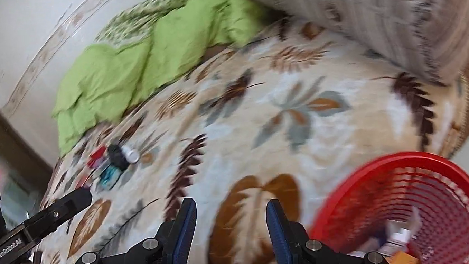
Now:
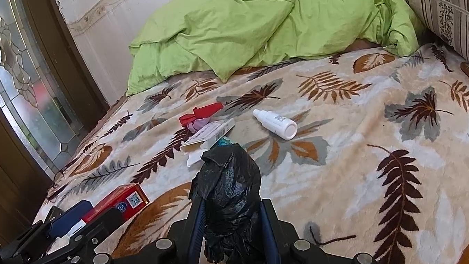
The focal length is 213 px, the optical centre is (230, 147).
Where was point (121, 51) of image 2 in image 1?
[48, 119]
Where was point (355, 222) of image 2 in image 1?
[160, 190]
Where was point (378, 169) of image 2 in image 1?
[181, 154]
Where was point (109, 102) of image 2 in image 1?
[52, 165]
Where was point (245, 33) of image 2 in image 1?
[120, 82]
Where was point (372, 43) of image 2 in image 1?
[224, 45]
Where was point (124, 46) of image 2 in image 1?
[49, 115]
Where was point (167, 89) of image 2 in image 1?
[85, 142]
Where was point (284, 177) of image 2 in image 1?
[135, 178]
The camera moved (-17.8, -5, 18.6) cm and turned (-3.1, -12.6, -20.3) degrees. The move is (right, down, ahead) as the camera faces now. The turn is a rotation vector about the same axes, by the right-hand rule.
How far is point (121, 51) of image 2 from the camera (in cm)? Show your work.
In image 1: (48, 119)
Lens distortion: too large to triangulate
Depth by eye ≈ 99.5 cm
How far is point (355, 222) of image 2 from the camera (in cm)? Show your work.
In image 1: (160, 190)
Lens distortion: too large to triangulate
Depth by eye ≈ 17.1 cm
